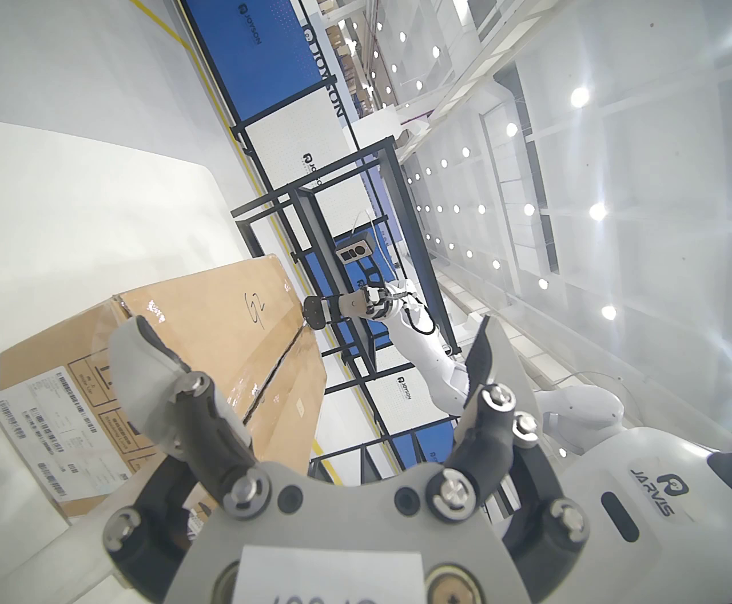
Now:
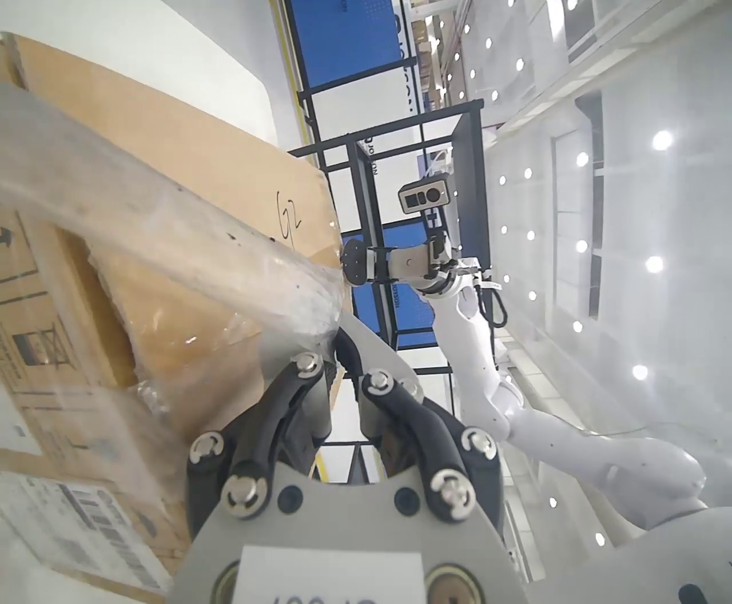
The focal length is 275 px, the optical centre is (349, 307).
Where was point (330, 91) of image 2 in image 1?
[262, 120]
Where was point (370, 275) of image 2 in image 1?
[328, 319]
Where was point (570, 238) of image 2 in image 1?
[517, 204]
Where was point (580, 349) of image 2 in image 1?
[551, 304]
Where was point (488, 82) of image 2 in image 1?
[410, 74]
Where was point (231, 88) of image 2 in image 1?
[180, 187]
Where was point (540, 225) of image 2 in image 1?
[488, 198]
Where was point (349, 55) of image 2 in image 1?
[273, 81]
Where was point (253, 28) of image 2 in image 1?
[175, 77]
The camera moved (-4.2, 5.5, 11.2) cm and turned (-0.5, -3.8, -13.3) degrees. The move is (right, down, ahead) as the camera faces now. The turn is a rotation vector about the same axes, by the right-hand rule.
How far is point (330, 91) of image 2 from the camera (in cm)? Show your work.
Same point in image 1: (262, 120)
Lens distortion: too large to triangulate
Depth ~ 254.1 cm
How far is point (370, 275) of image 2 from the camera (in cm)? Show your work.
Same point in image 1: (328, 319)
Lens distortion: small
Without the rotation = (328, 319) rotated by (0.5, 3.8, 13.3) degrees = (344, 314)
Disparity in y = 314 - 275 = 39 px
Pixels from centre = 314 - 307 = 7 px
Depth = (focal length * move down - pixels from centre * move ahead) / disparity = (275 * 5.5 - 7 * 11.2) / 39 = (1512.5 - 78.4) / 39 = 1434.1 / 39 = 36.8 cm
